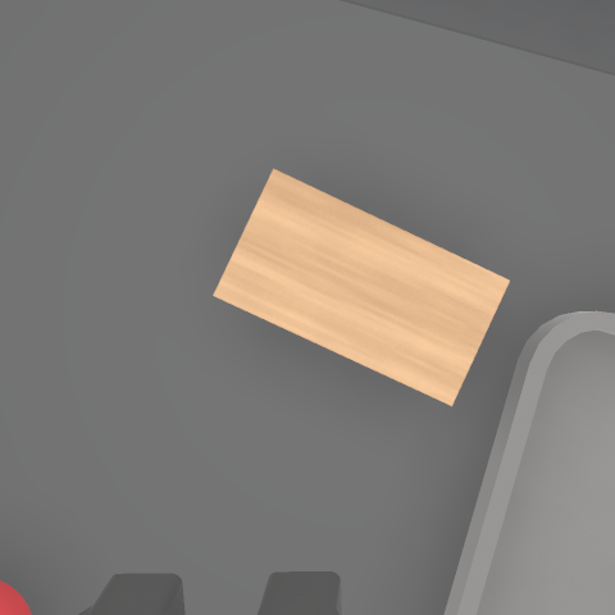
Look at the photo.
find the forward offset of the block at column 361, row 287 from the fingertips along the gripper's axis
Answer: approx. 146 millimeters
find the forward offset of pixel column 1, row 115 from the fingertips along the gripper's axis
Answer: approx. 222 millimeters
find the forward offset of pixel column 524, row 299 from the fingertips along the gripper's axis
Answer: approx. 214 millimeters
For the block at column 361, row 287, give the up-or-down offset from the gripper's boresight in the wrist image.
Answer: up by 19 millimeters
